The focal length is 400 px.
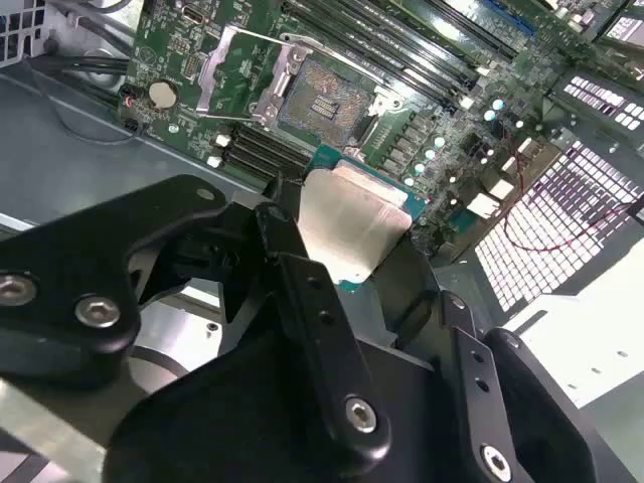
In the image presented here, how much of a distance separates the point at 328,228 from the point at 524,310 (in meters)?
0.166

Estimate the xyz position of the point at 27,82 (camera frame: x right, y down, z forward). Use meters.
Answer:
(-0.221, -0.119, 0.298)

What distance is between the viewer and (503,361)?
0.105 meters

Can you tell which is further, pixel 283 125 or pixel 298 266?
pixel 283 125

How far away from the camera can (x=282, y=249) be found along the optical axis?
0.317 feet

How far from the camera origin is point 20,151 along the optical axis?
0.806 ft

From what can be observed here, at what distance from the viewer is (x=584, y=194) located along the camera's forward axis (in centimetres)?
25.6

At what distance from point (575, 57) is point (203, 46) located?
10.00 inches

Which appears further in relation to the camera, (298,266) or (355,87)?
(355,87)

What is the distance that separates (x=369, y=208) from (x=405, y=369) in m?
0.068

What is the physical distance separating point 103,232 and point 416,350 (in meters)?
0.081

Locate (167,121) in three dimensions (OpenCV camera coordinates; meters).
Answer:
(-0.122, -0.095, 0.319)

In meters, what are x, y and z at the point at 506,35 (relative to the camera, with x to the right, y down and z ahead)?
(0.130, -0.142, 0.276)

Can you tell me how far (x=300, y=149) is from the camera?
0.328 metres

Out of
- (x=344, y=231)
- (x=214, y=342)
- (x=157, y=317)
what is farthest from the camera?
(x=214, y=342)

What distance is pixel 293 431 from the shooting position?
6.2 cm

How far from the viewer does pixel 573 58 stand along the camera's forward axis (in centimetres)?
26.6

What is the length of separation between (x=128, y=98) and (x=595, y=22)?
32.8 centimetres

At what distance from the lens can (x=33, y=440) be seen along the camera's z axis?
56 millimetres

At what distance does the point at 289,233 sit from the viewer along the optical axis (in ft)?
0.343

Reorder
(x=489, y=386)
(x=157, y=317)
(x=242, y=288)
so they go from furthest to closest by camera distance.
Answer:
(x=157, y=317) > (x=242, y=288) > (x=489, y=386)

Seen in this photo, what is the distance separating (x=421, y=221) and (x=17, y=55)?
0.333m

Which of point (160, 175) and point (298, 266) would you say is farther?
point (160, 175)
